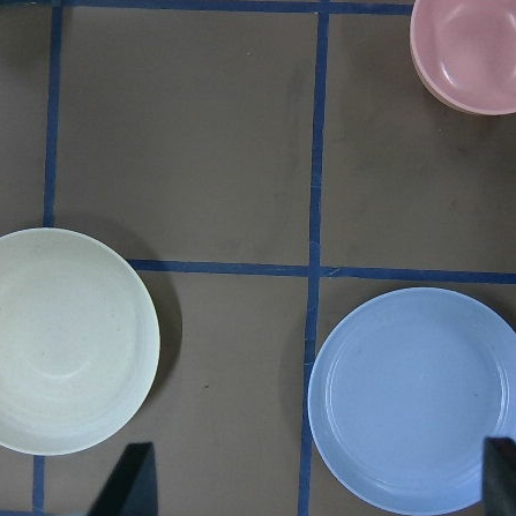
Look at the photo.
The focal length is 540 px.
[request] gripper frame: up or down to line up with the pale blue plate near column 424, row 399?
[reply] down
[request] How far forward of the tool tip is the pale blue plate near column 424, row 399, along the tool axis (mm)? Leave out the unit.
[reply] 320
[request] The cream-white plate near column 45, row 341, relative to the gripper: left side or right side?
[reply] left
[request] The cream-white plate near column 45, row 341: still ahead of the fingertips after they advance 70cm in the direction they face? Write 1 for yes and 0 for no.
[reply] 0
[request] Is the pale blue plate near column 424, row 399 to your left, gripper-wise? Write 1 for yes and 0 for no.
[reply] 0
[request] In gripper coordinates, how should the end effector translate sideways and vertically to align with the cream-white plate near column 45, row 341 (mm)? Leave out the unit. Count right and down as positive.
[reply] (-225, 55)
